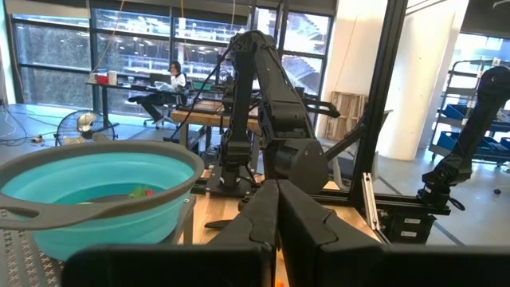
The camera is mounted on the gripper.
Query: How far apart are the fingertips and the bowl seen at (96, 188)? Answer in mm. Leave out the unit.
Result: 323
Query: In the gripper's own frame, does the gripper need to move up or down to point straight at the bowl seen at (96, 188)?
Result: down
